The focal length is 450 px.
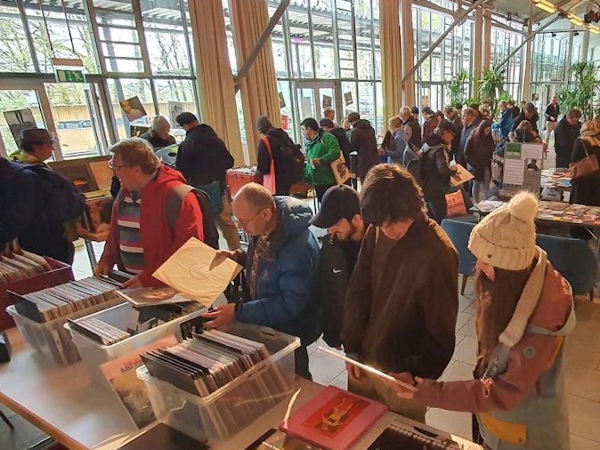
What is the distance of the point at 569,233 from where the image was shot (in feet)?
14.2

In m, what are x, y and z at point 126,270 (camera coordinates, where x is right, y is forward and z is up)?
(-0.98, 2.48, -0.26)

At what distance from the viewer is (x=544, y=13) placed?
1909cm

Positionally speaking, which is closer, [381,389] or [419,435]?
[419,435]

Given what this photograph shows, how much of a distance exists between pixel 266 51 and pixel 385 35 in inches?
159

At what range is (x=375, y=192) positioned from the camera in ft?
4.88

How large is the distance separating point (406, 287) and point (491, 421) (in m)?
0.49

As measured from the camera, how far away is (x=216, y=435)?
1.29 m

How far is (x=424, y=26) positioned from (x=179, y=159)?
10695mm

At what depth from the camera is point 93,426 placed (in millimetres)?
1383

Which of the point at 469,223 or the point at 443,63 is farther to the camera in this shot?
the point at 443,63

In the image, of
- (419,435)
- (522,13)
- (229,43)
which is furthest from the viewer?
(522,13)

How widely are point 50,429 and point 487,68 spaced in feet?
55.2

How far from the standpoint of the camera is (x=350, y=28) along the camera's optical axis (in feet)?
34.4

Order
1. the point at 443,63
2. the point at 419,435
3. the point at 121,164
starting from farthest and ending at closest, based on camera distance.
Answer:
1. the point at 443,63
2. the point at 121,164
3. the point at 419,435

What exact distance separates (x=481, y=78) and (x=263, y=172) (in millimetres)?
12245

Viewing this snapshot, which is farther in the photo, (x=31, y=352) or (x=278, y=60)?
(x=278, y=60)

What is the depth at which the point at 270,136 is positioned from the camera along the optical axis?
5253mm

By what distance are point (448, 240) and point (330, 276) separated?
1.66 feet

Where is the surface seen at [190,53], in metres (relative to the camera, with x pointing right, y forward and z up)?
(-1.73, 7.26, 2.68)

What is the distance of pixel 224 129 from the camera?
288 inches

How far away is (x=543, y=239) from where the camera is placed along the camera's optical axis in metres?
3.29

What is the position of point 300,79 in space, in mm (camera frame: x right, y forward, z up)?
(-6, 9353, 2912)
